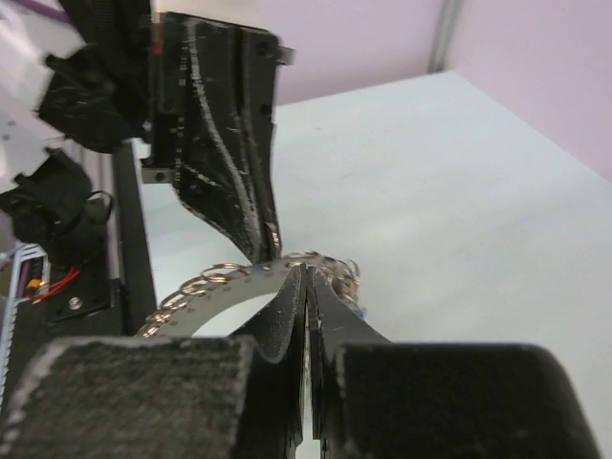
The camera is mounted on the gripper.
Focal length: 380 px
The z-distance from the camera to the point at x=190, y=141 is 9 in.
Checking the point at x=39, y=207 against the point at x=555, y=23, the farther from the camera turns out to be the point at x=555, y=23.
The vector from the point at x=190, y=141 to the point at x=279, y=241 has a length of 3 in.
Relative to the camera, the point at x=294, y=226 sits at a depth of 22 in.
Looking at the point at x=460, y=16 and the point at x=279, y=241, the one further back is the point at x=460, y=16.
The point at x=451, y=158 sits 26 in from the camera.
